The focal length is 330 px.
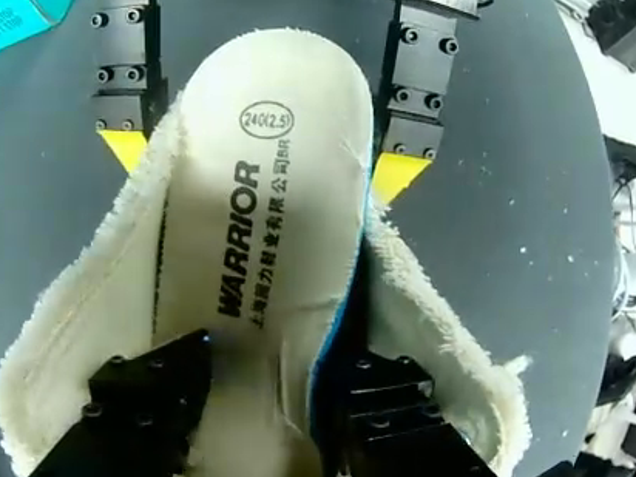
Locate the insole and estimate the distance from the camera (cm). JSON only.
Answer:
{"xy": [260, 241], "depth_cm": 9.4}

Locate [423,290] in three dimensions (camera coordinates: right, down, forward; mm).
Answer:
(29, 14, 86)

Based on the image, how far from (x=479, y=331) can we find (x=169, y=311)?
0.141m

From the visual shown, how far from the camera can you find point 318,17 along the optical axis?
153 mm

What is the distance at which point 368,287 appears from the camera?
0.099m

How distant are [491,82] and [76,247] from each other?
250 mm

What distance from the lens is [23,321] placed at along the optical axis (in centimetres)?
12.9

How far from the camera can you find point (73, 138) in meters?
0.139

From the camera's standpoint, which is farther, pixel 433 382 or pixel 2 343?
pixel 2 343

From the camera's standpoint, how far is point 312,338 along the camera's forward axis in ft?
0.307

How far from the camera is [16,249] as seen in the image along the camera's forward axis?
132 mm

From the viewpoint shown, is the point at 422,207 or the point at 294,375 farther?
the point at 422,207

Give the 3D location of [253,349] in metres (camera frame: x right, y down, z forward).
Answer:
(-0.019, 0.034, 0.094)

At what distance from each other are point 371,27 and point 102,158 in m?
0.164

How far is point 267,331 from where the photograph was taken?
0.095m

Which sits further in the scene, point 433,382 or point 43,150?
point 43,150

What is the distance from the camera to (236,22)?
0.490 ft
